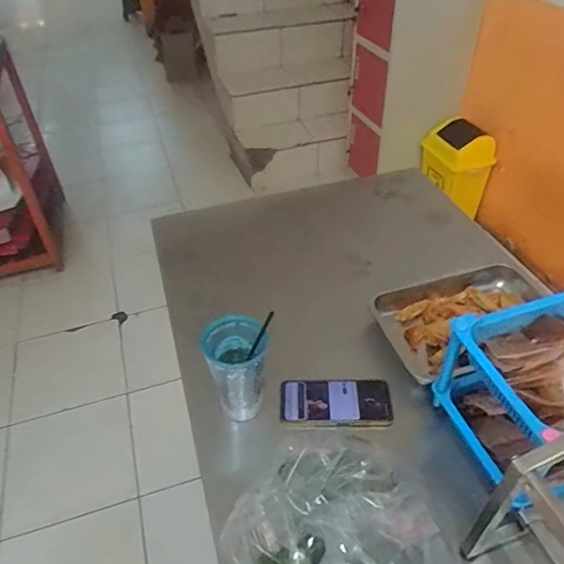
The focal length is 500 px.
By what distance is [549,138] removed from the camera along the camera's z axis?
6.814 ft

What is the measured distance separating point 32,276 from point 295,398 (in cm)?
157.5

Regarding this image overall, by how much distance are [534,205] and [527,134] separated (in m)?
0.341

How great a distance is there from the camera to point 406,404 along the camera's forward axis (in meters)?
0.803

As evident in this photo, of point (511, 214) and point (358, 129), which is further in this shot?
point (358, 129)

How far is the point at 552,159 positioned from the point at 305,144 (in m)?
1.194

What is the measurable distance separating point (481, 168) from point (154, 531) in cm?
195.0

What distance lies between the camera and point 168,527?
4.886 ft

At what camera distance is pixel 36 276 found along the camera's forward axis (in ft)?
6.472

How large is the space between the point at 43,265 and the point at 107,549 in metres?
1.083

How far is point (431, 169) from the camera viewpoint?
2420mm

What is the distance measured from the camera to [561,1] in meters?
1.832

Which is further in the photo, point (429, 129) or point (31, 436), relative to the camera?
point (429, 129)

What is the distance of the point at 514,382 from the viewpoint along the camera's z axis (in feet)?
1.959

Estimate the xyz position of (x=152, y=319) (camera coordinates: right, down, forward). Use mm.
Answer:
(-509, 147, 1967)

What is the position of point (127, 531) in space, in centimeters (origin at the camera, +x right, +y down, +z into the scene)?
(-45.5, 73.5, 147.1)

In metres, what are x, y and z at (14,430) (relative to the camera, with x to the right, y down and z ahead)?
(-0.853, 0.474, 1.595)

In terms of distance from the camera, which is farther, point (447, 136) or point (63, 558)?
point (447, 136)

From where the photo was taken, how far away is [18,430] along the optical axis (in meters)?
1.601

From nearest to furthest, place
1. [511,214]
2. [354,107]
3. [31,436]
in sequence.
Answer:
[31,436] → [511,214] → [354,107]

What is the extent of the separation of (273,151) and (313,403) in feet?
6.665

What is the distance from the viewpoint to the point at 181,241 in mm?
1124

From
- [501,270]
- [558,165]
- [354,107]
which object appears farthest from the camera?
[354,107]
